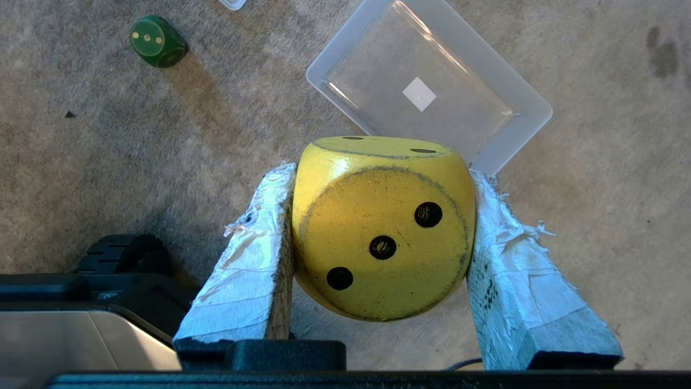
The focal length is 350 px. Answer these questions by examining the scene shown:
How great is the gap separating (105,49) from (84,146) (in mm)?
147

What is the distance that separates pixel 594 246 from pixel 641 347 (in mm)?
205

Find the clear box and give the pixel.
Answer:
[519,140]

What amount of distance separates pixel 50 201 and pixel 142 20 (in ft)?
1.071

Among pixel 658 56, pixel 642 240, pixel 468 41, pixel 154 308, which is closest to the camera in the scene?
pixel 154 308

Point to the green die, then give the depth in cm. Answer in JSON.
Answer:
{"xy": [157, 40], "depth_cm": 44.3}

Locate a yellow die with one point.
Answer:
[383,226]

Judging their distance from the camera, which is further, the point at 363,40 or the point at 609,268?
the point at 609,268

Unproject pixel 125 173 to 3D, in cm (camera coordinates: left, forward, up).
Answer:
(34.0, 52.9, 3.5)

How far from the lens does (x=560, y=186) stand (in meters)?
0.518

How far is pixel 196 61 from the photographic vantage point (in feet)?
1.625

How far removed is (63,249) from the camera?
1.820 ft

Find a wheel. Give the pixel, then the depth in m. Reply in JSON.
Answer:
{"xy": [122, 253], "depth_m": 0.446}

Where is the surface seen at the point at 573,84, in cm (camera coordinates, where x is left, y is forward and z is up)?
(-32.3, 49.0, 16.0)

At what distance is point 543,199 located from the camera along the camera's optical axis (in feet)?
1.714

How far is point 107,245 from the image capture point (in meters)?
0.456

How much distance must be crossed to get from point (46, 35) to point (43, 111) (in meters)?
0.107

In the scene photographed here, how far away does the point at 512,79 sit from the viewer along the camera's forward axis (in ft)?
1.423

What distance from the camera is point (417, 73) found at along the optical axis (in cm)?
48.9

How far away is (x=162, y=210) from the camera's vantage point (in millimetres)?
539

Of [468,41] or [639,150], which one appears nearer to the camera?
[468,41]
